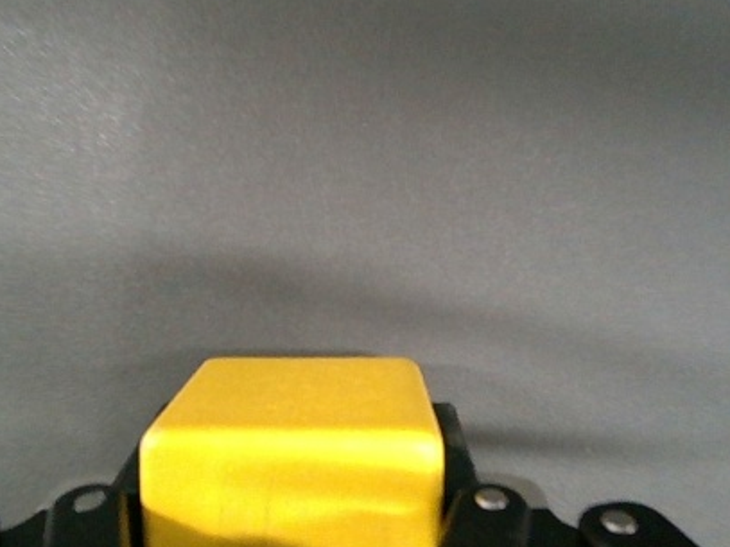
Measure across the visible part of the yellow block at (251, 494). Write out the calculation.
Actual span ~ 4.9 cm
Opposite edges: (142, 494), (440, 494)
Apparent span = 440 - 142 = 298 px
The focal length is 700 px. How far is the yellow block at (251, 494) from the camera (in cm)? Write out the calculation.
Distance = focal length * actual span / apparent span = 700 * 4.9 / 298 = 11.5 cm
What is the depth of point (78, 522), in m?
0.111
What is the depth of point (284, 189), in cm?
18.2
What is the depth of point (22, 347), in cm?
18.4
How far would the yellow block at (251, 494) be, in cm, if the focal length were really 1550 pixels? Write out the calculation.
Distance = focal length * actual span / apparent span = 1550 * 4.9 / 298 = 25.5 cm
